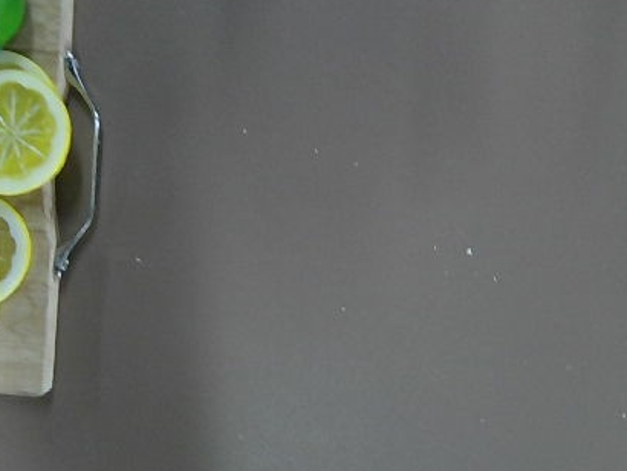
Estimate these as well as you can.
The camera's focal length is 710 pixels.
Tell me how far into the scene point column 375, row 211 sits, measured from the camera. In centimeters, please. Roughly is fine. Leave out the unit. 38
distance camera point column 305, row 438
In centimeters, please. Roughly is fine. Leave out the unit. 38
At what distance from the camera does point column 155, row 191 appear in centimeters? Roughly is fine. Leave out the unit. 37
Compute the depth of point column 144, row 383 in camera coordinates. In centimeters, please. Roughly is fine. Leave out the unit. 38
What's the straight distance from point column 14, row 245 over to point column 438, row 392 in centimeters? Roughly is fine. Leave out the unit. 23
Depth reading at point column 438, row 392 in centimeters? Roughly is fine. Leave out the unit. 38
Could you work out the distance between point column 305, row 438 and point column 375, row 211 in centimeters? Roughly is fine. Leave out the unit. 13
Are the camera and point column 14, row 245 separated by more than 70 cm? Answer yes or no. no
